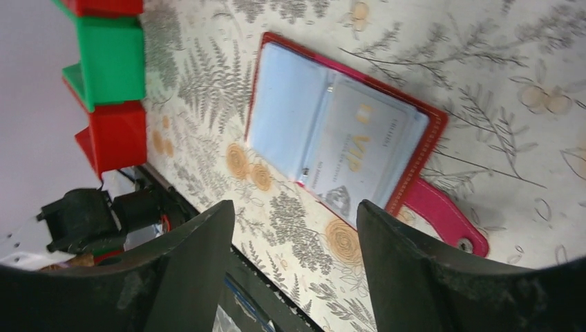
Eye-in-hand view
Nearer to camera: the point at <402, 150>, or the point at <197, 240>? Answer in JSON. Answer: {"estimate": "point at <197, 240>"}
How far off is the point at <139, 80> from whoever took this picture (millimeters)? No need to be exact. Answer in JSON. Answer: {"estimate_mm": 438}
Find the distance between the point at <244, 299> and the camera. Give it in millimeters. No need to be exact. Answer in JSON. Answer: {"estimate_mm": 383}
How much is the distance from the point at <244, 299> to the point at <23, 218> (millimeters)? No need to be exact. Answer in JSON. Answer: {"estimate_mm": 589}
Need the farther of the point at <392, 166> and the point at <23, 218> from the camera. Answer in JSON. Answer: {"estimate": "point at <23, 218>"}
